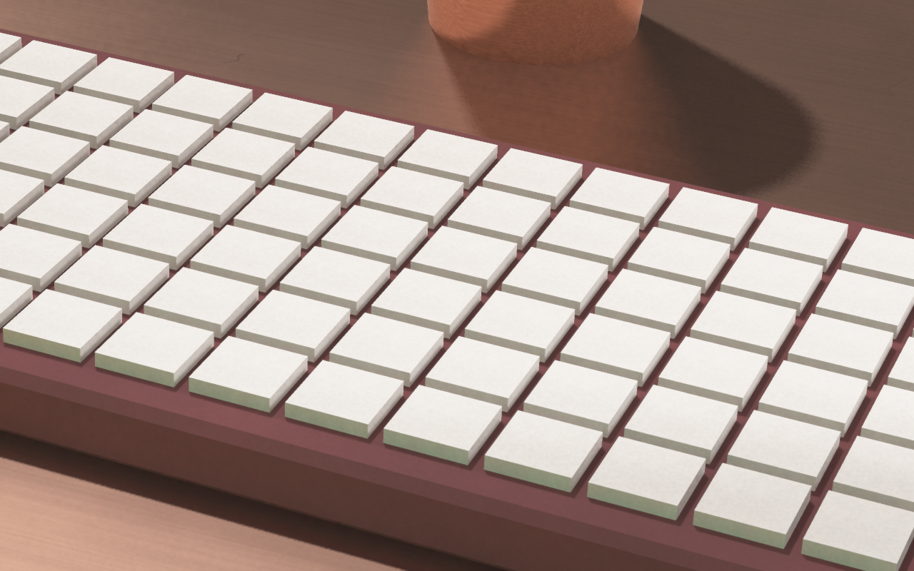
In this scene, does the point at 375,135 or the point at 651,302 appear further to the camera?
the point at 375,135

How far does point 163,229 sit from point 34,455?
6.1 centimetres

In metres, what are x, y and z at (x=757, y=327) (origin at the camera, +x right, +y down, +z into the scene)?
(0.057, 0.008, 0.515)

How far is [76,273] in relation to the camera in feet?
1.709

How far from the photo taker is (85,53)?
0.605 m

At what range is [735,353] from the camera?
1.663 feet

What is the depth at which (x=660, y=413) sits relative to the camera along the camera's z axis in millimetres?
488

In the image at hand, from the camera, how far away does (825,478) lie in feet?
1.566

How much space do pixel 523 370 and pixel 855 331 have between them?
6.6 centimetres

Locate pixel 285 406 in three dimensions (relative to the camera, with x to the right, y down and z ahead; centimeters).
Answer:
(-3.0, 2.1, 48.5)

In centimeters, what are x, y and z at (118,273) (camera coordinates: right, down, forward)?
(-6.4, -0.2, 52.1)

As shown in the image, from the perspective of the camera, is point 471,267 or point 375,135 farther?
point 375,135

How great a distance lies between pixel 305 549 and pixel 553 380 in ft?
0.183

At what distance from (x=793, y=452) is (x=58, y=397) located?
0.430ft

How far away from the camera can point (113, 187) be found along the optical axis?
551 mm

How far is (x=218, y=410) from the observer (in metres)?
0.487

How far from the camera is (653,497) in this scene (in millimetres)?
465

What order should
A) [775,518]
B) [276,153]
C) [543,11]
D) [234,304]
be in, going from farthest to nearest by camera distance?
1. [543,11]
2. [276,153]
3. [234,304]
4. [775,518]

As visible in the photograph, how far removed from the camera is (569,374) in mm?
498

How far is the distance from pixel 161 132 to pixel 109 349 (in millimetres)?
88

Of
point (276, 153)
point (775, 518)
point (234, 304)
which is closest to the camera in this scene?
point (775, 518)

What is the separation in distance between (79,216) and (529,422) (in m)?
0.111
